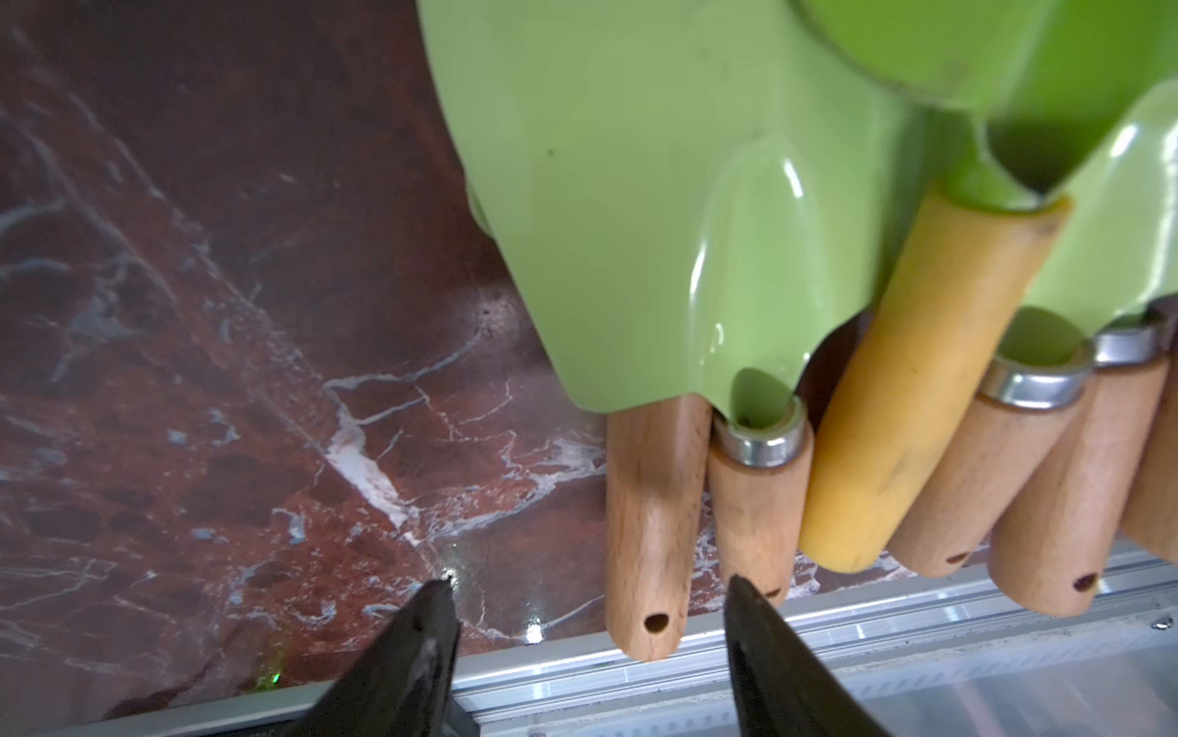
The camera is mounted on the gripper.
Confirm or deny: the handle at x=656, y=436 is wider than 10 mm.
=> yes
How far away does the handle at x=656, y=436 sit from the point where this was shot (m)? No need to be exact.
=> ~0.08 m
